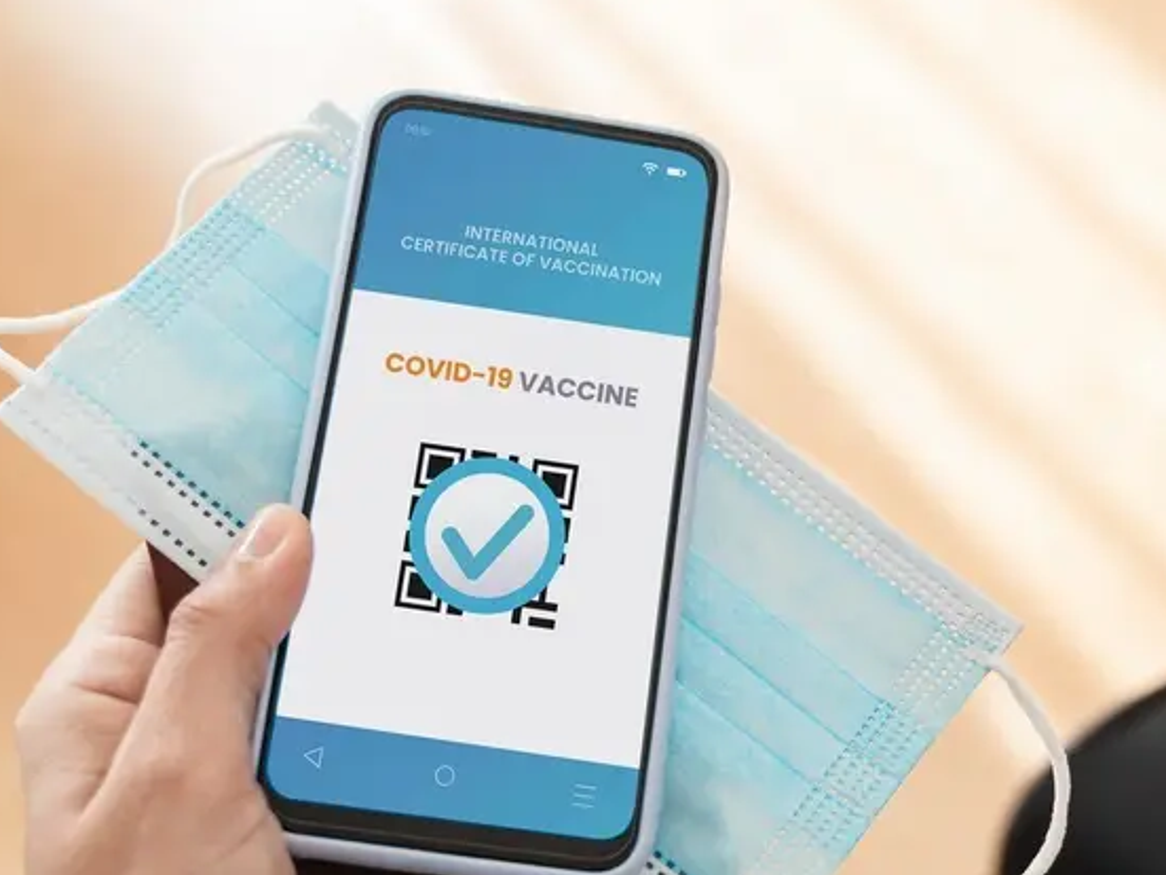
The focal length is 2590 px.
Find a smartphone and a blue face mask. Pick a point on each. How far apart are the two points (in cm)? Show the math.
Smartphone: pixel (497, 497), depth ≈ 51.2 cm
Blue face mask: pixel (759, 565), depth ≈ 52.7 cm
Difference across the image ≈ 5.4 cm
Depth difference = 52.7 − 51.2 = 1.5 cm
Distance = √(difference across the image² + depth difference²) = √(5.4² + 1.5²) = 5.6 cm
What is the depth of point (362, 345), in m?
0.518
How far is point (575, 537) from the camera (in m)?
0.511
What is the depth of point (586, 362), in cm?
51.9
